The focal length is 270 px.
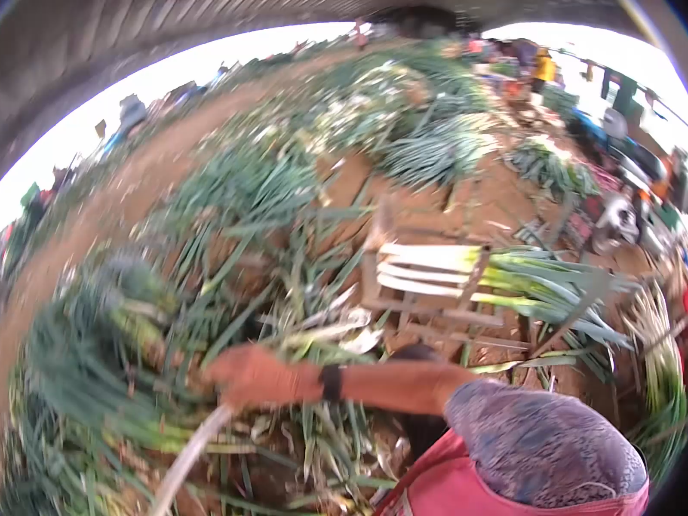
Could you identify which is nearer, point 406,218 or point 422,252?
point 422,252

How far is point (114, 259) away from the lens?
3.708ft

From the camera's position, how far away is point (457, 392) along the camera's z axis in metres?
0.250

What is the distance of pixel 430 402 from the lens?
0.290 meters

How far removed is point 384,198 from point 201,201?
3.887 ft

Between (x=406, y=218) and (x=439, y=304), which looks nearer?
(x=439, y=304)

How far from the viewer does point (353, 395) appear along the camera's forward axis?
1.016 ft

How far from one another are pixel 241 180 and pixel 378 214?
3.601ft

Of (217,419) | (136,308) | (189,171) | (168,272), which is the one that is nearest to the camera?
(217,419)

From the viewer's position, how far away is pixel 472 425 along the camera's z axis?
196 mm

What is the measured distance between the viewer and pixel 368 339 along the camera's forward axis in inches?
31.05

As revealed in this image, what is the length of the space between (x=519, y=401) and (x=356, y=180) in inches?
54.42

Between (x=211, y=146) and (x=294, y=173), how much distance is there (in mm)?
1147

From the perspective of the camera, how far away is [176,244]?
1.238 metres

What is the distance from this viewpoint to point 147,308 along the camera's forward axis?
855 millimetres

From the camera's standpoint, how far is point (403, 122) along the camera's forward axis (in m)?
1.794

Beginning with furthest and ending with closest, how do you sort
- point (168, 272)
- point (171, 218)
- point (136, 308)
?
point (171, 218), point (168, 272), point (136, 308)

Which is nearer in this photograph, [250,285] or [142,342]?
[142,342]

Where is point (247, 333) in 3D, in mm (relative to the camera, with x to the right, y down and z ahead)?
(-325, 257, 831)

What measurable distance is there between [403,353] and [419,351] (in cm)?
5.7

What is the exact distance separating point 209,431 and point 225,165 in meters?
1.773

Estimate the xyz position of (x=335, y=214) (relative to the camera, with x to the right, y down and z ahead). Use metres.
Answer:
(-0.038, -0.208, 1.250)

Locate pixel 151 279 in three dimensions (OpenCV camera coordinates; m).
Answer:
(-0.922, 0.096, 1.021)
